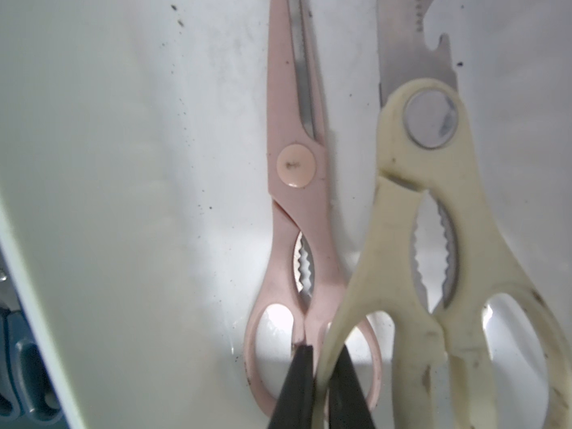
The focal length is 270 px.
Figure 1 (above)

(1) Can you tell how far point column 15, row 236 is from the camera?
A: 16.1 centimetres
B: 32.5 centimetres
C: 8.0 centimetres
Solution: C
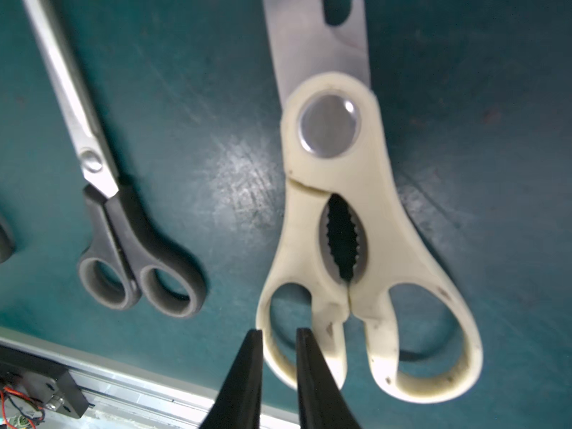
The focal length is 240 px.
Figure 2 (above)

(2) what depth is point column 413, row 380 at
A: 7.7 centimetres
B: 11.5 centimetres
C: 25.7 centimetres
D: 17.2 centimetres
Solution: B
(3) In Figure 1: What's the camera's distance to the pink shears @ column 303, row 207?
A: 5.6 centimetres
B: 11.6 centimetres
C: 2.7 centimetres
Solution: B
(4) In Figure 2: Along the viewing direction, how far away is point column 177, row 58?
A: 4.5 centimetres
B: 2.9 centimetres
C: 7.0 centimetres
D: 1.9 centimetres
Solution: C
